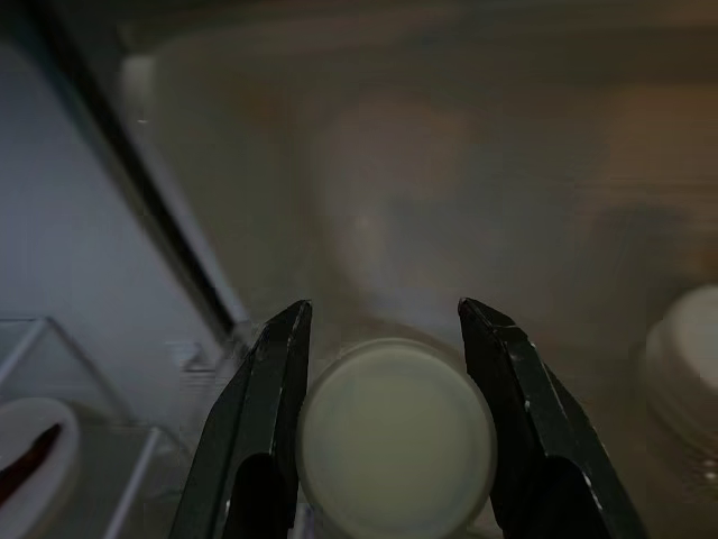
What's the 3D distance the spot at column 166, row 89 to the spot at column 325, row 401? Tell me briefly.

I get 15.2 centimetres.

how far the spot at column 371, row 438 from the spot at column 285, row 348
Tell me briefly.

Just about 2.2 centimetres.

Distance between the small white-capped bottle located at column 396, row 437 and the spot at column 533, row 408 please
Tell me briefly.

Approximately 2.2 centimetres.

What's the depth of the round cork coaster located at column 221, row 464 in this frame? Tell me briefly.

This photo doesn't show any round cork coaster.

